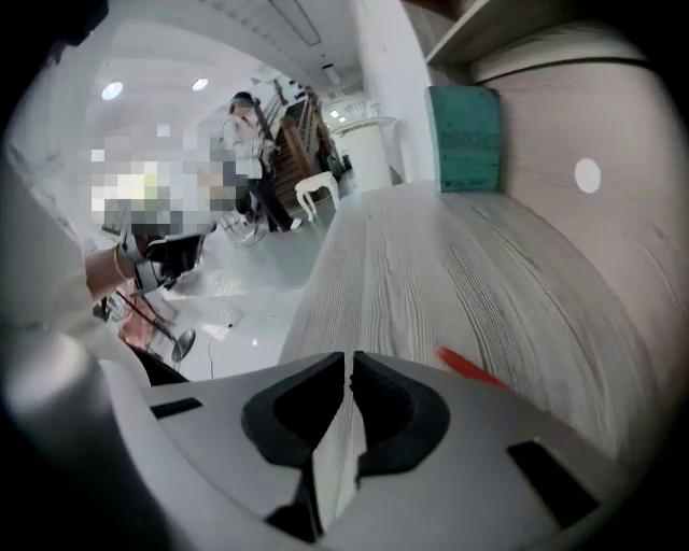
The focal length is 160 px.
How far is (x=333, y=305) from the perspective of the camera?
0.20m

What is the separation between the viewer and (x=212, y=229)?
201 millimetres

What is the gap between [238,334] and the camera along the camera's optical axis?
101.5 centimetres

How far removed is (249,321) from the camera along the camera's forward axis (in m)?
1.07

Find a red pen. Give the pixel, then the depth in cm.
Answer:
[474,369], 9.7 cm

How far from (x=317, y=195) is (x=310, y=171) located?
0.35 metres

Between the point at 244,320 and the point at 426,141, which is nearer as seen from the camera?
the point at 426,141

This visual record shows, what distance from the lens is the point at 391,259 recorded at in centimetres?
22.6

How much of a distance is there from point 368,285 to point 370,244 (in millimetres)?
92

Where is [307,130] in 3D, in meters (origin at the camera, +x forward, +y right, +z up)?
(2.139, -0.683, 2.382)

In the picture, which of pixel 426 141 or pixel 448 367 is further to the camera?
pixel 426 141

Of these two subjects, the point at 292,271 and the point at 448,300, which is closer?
the point at 448,300

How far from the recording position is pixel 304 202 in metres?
1.54

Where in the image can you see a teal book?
(465, 139)

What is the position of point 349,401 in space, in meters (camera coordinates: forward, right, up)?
(0.119, 0.001, -0.112)

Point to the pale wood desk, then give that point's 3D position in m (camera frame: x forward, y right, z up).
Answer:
(431, 259), at (0.203, 0.111, 0.018)

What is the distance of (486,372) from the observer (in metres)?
0.09

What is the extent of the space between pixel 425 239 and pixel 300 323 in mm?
218

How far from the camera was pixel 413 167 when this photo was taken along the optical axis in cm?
113.1

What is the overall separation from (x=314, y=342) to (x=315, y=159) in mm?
3150
